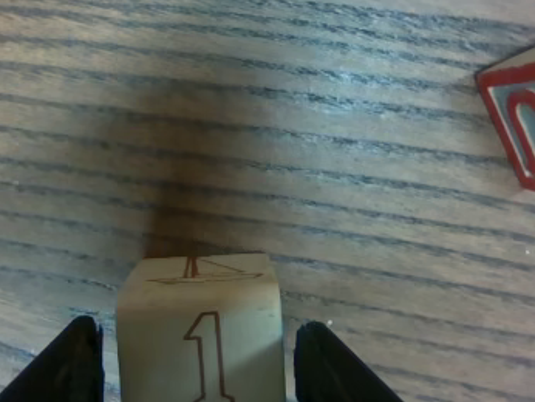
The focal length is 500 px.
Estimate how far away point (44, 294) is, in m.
0.121
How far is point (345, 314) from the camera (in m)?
0.119
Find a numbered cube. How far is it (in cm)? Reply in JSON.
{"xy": [201, 351], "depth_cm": 8.4}
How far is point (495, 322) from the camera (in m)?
0.119
